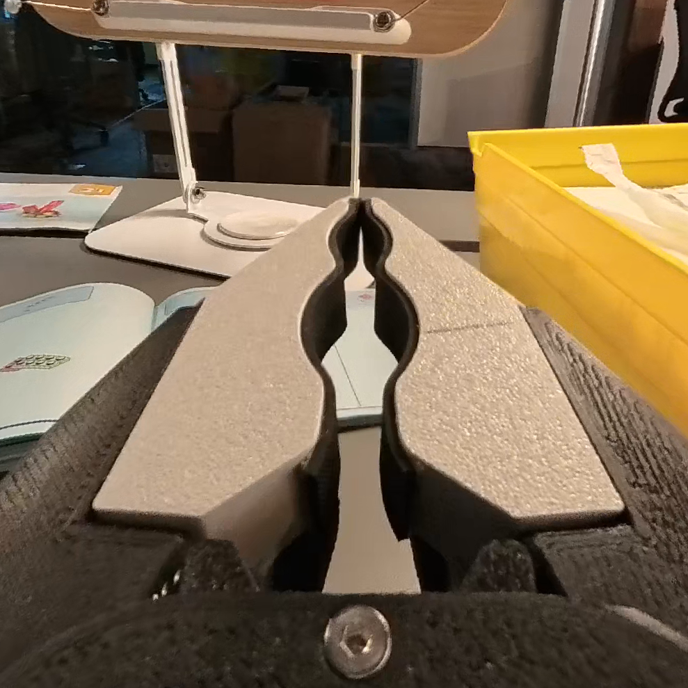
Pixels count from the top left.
which is nearer, the surface at (307,121) or the surface at (325,427) the surface at (325,427)
depth of the surface at (650,609) ~2.4 inches
How much distance separates the camera from the surface at (36,142)? ~142.3 inches
How far is the surface at (325,427) from the surface at (273,280)? ~1.4 inches
Work out how much farther the surface at (662,161) lies from the camera than the surface at (273,280) does. ~10.1 inches
Not the pixel distance, the real one: how far is the surface at (650,609) from the surface at (442,14)? ~14.3 inches
Looking at this photo, what's the depth of the surface at (442,14)? ~13.0 inches
